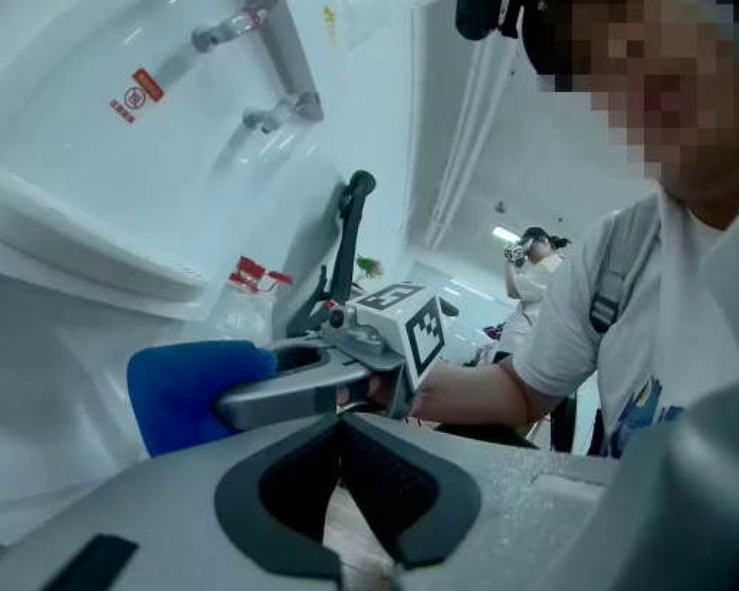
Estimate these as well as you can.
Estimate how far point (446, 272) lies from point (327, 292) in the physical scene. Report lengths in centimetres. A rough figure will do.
They're about 405 cm apart.
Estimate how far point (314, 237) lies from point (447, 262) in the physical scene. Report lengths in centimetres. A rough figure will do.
They're about 405 cm apart.
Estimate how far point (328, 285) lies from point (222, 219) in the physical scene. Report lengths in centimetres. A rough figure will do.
They're about 87 cm apart.
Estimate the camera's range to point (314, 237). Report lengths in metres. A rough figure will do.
0.99 m from the camera.
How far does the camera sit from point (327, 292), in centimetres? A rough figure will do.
It's roughly 93 cm from the lens.
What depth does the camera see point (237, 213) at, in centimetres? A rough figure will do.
24 cm, roughly.
